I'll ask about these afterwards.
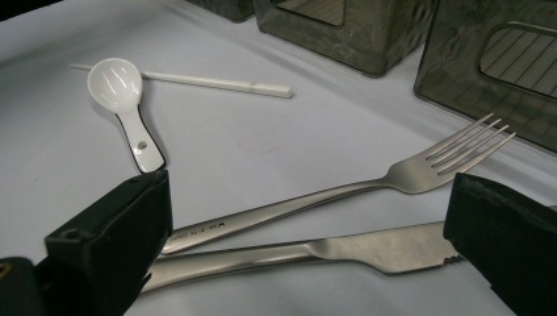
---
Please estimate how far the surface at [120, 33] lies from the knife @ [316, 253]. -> roughly 351 mm
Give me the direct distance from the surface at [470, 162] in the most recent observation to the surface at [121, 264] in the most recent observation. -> roughly 174 mm
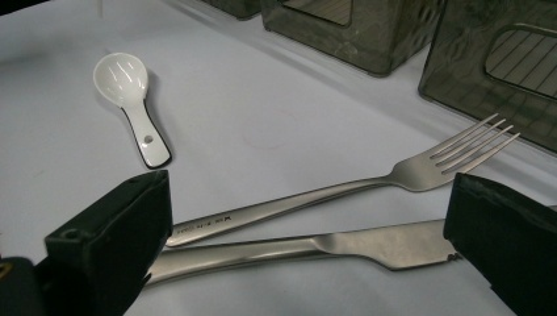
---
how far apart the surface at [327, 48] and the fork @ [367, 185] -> roughly 140 mm
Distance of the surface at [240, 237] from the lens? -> roughly 152 mm
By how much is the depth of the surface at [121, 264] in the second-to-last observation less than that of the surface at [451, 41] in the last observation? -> 106 mm
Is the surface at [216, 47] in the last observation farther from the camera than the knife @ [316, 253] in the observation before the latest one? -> yes
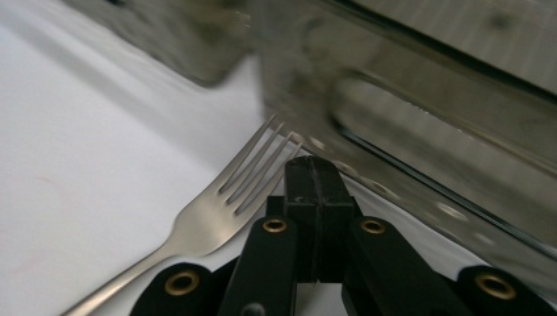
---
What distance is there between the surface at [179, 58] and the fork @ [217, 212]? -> roughly 78 mm
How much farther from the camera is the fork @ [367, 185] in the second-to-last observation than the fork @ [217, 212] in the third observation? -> 60 mm
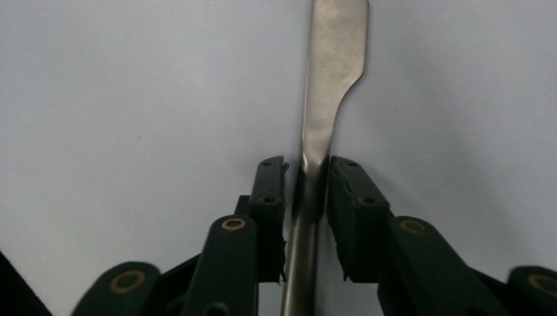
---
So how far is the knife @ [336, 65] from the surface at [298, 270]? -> roughly 74 mm
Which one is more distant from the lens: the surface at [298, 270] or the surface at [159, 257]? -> the surface at [159, 257]
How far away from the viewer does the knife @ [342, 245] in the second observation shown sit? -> roughly 140 mm
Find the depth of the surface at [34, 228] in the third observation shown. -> roughly 119 mm
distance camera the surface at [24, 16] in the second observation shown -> roughly 414 mm
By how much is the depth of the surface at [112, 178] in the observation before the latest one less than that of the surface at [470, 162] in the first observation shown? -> 34 mm
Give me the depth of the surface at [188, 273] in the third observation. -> roughly 58 mm
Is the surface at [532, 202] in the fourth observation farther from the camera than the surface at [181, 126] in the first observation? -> no
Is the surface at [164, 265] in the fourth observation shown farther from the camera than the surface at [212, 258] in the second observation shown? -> no
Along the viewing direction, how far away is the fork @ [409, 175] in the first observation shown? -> roughly 161 mm
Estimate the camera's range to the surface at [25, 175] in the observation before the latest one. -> roughly 128 mm
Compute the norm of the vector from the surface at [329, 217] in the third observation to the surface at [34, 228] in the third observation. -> roughly 125 mm
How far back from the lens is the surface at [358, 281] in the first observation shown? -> roughly 130 mm
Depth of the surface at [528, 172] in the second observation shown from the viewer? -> roughly 156 mm
